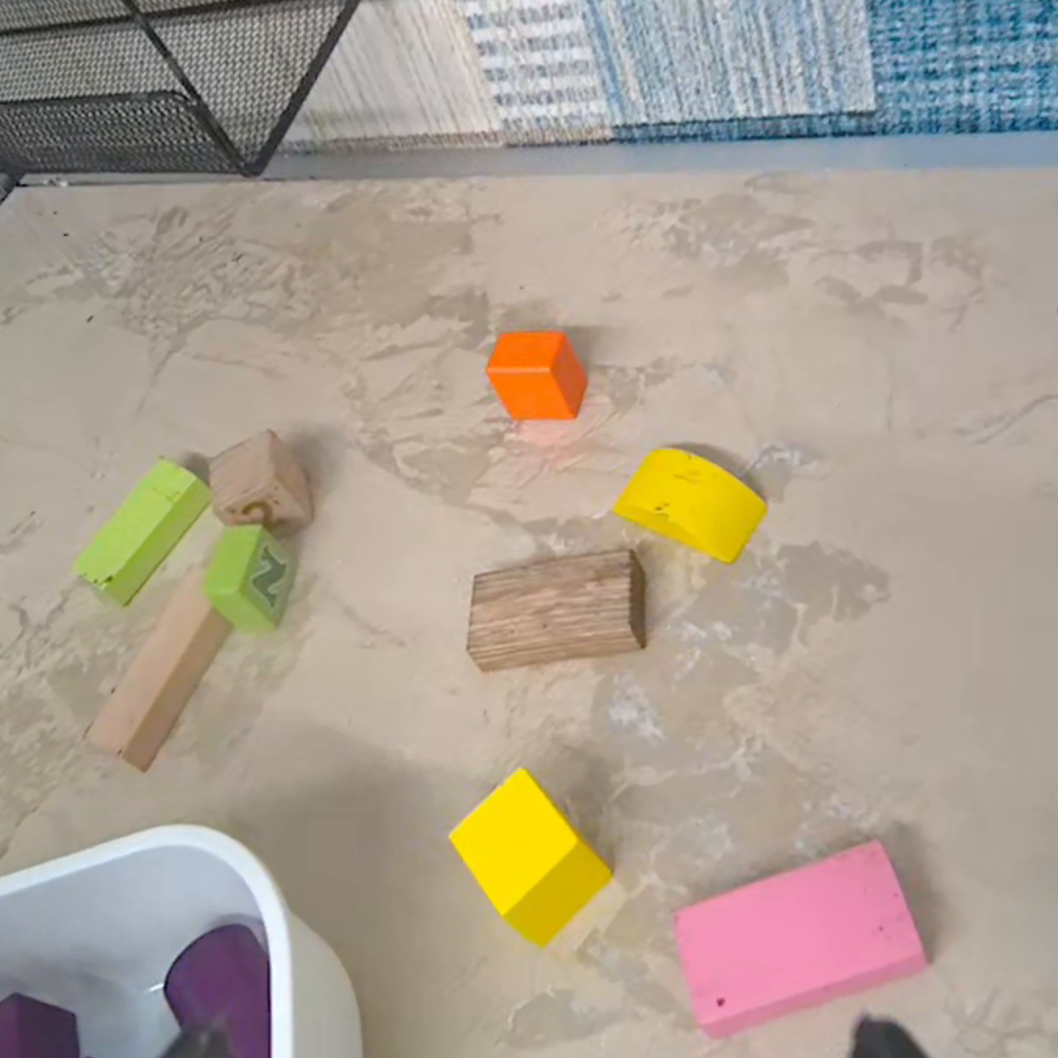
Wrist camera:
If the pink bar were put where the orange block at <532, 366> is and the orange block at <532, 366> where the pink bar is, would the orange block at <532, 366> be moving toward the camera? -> Yes.
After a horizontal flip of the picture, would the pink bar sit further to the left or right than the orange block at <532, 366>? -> Left.
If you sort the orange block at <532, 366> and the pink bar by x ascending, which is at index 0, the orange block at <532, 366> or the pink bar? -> The orange block.
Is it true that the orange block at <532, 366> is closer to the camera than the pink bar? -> No.
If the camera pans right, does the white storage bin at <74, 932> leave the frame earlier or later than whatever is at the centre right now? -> Earlier.
